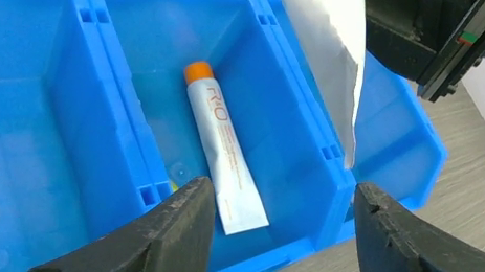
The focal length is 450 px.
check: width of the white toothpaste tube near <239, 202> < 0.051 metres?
Yes.
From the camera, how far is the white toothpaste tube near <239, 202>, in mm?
Roughly 410 millimetres from the viewpoint.
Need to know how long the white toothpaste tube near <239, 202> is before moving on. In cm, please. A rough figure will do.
17 centimetres or so.
